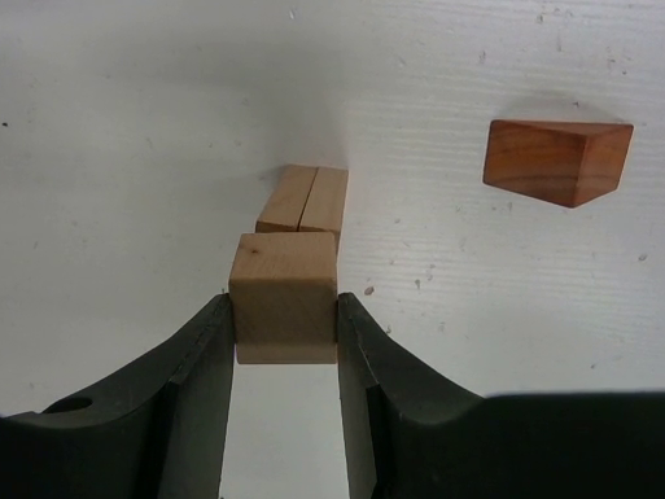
By what amount is the spot at 68,183 deeper than the spot at 407,397 (mm)? A rough figure will do. Write numbers in words.
One hundred seventy-five millimetres.
The spot at 564,357 and the spot at 429,90: which of them is farther from the lens?
The spot at 564,357.
From this vantage point, how far off is the spot at 456,143 (mm)? A rough figure will do. Write numbers in words.
Two hundred thirty-one millimetres.
